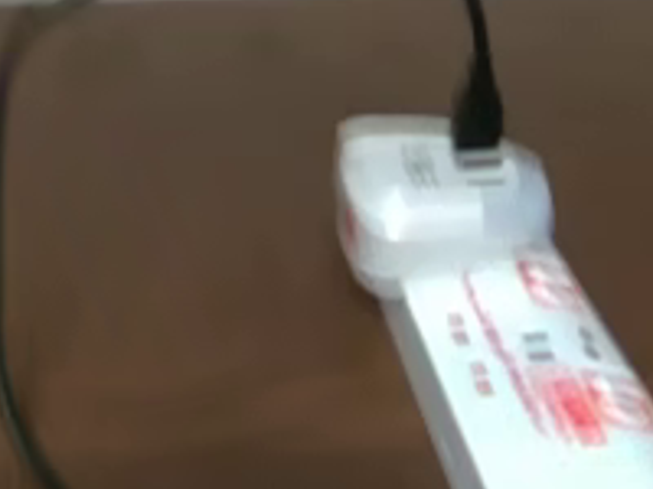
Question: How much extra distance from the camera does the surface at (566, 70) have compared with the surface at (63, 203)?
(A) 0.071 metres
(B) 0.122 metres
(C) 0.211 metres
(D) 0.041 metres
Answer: (B)

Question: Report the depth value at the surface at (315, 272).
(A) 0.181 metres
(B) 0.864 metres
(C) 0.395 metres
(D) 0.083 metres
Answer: (C)

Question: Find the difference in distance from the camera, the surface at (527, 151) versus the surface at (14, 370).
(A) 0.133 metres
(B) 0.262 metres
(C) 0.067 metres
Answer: (A)

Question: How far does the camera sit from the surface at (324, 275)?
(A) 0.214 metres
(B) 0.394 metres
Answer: (B)

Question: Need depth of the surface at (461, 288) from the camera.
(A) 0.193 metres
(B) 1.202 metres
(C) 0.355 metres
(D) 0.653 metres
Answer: (C)

